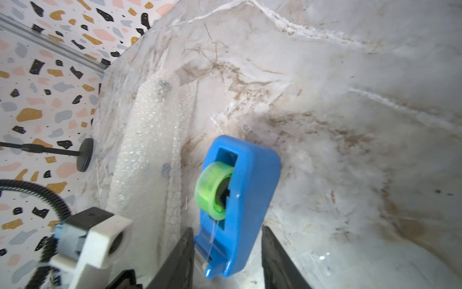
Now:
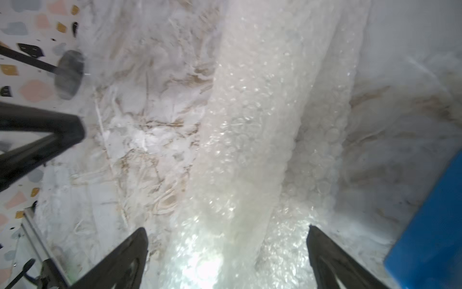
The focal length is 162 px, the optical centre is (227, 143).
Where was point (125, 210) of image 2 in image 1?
hidden
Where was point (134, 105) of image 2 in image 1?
[113, 168]
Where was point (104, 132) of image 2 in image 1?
[99, 189]
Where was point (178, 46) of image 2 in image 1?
hidden
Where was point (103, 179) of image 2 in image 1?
hidden
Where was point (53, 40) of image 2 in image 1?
[79, 133]
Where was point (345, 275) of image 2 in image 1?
on the gripper
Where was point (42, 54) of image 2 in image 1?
[71, 144]
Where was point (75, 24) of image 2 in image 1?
[92, 120]
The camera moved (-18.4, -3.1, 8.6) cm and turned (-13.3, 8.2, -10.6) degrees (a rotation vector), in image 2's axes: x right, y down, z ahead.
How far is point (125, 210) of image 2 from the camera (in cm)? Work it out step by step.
In image 1: hidden, so can't triangulate
Depth ~ 25.9 cm
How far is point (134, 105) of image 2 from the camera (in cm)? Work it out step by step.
In image 1: (113, 168)
Lens distortion: small
With the camera's turn undone = (113, 168) rotated by (13.3, -8.2, 10.6) degrees = (74, 104)
Shift in x = 74 - 134 = -60 px
Pixels from centre = 74 - 227 = -153 px
Depth = (focal length * move right - pixels from centre * move ahead) / shift = (162 * (-18.4) - (-153) * 8.6) / (-60) = (-2980.8 - (-1315.8)) / (-60) = -1665 / (-60) = 27.8 cm
